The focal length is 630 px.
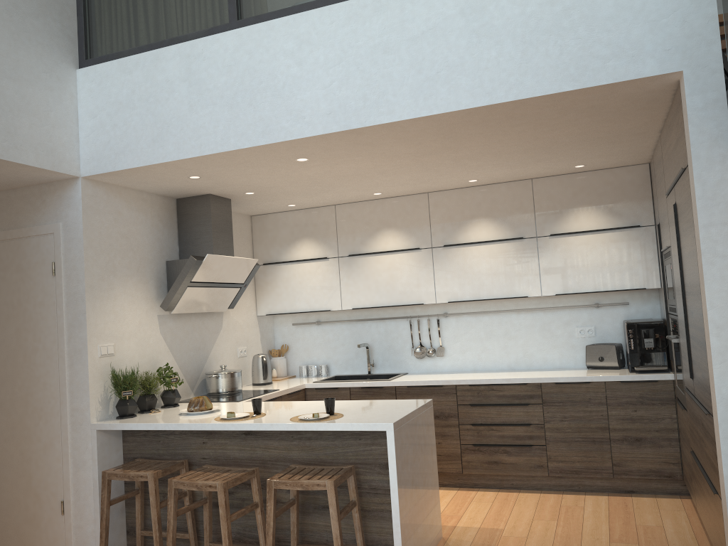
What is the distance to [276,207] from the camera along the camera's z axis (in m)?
5.58

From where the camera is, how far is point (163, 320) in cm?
464

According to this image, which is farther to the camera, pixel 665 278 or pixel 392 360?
pixel 392 360

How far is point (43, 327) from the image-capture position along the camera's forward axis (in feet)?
13.4

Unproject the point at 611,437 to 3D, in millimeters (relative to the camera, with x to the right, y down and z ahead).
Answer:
(1781, 1183, 4533)

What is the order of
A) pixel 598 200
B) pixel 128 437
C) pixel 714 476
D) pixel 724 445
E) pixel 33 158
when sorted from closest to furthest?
pixel 724 445 → pixel 714 476 → pixel 33 158 → pixel 128 437 → pixel 598 200

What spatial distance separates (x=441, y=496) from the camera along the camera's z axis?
15.6ft

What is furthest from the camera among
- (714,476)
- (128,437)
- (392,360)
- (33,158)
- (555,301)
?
(392,360)

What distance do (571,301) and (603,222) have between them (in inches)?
29.1

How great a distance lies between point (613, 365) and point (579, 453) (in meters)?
0.75

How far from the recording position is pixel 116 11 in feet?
13.2

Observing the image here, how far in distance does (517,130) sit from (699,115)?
1030 mm

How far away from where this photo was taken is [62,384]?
13.1ft

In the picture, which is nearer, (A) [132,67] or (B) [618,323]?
(A) [132,67]

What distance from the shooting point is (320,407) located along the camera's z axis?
396 centimetres

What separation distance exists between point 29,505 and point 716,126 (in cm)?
447

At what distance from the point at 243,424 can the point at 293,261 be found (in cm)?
246

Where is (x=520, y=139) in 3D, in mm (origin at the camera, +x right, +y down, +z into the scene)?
(944, -807, 3815)

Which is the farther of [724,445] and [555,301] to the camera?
[555,301]

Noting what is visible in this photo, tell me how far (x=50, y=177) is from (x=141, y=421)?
1.63 m

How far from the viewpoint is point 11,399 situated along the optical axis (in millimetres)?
4152

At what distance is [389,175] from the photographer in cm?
459

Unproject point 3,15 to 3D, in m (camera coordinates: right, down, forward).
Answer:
(-2.04, -1.45, 3.57)
